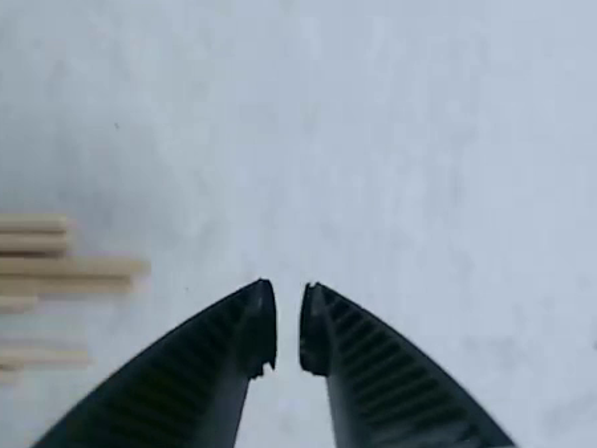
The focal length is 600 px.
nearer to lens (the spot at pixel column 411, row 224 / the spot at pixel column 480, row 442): the spot at pixel column 480, row 442
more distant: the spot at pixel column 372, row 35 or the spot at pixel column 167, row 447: the spot at pixel column 372, row 35
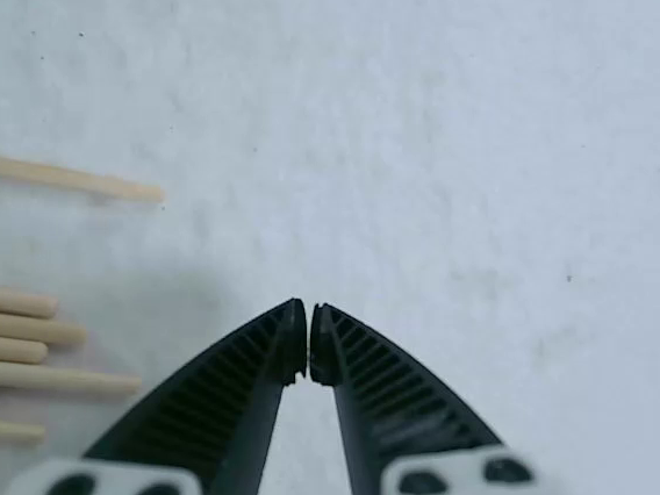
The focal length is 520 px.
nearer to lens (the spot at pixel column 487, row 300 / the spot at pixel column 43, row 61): the spot at pixel column 43, row 61
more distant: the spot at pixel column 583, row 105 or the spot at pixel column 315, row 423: the spot at pixel column 583, row 105
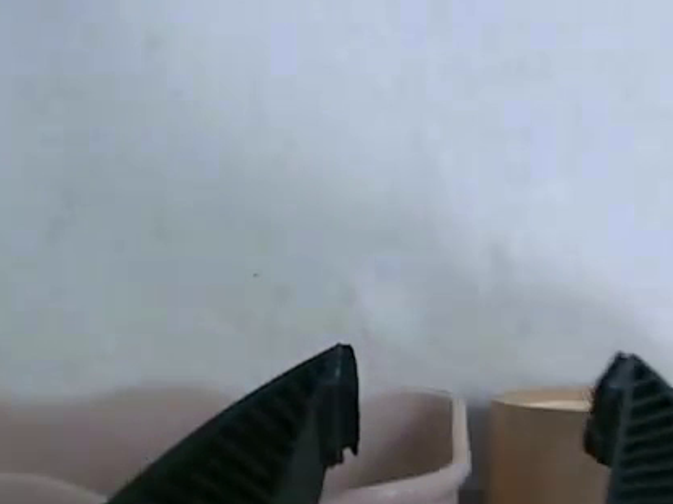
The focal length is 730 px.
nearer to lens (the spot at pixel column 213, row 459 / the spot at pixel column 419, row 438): the spot at pixel column 213, row 459
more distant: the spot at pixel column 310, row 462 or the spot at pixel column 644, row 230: the spot at pixel column 644, row 230
